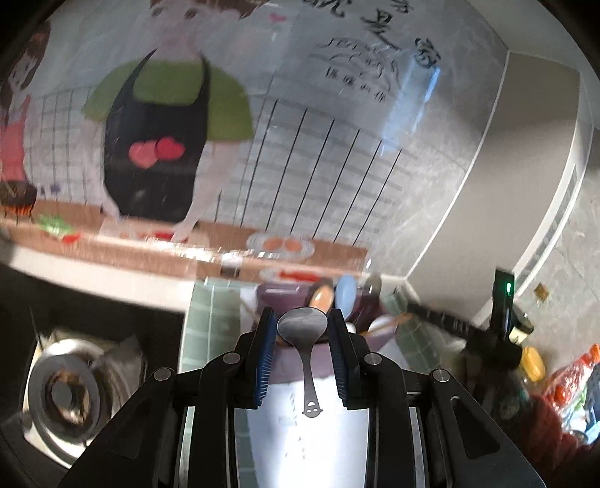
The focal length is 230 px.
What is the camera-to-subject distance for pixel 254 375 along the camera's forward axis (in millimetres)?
70

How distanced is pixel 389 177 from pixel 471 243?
0.680ft

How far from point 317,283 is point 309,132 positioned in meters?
0.202

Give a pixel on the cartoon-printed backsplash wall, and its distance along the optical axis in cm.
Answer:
[262,131], 26.5 cm

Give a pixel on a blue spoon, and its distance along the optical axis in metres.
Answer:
[344,295], 0.306 metres

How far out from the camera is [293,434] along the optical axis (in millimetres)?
225

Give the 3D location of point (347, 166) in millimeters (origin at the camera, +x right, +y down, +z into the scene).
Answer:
(68, -128, 319)

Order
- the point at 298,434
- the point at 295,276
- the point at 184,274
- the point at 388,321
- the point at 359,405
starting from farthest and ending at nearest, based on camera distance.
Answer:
the point at 295,276
the point at 184,274
the point at 388,321
the point at 298,434
the point at 359,405

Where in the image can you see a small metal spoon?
(303, 326)

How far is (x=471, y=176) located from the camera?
351mm

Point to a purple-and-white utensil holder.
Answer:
[300,370]

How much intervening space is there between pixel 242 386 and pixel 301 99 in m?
0.301

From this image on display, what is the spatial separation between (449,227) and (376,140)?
25.1 centimetres

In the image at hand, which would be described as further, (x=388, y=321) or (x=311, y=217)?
(x=311, y=217)

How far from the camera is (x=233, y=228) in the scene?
345mm

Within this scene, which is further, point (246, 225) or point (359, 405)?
point (246, 225)

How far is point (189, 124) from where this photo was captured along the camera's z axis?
0.774 ft

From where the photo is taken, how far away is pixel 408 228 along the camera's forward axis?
41.6cm

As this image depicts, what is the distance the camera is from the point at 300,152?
11.57 inches

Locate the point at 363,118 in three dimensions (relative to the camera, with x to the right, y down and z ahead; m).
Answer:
(0.087, -0.189, 0.274)

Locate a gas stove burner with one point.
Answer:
[71,390]

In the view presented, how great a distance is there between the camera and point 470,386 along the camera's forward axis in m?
0.201
